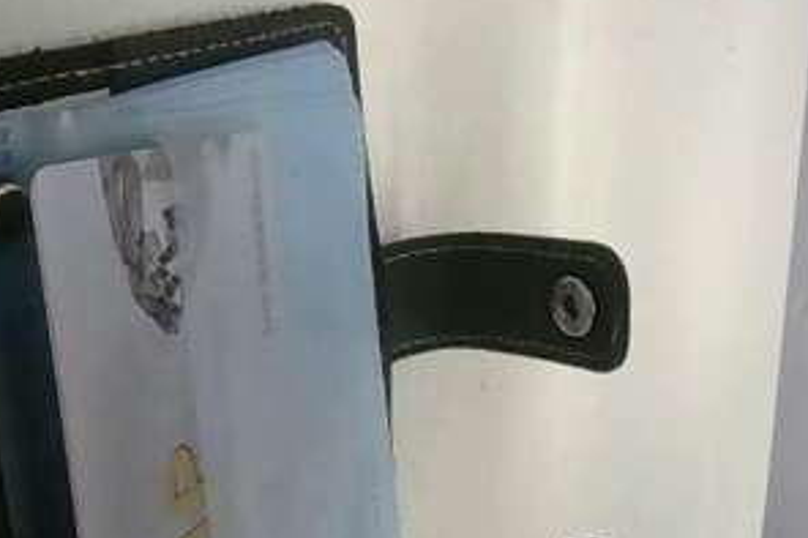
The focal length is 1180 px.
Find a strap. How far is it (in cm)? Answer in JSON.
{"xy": [525, 296], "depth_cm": 19.2}
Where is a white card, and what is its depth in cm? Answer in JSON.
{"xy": [219, 356], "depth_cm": 15.1}
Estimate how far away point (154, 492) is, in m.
0.138
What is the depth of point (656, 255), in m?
0.339
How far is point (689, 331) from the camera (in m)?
0.380
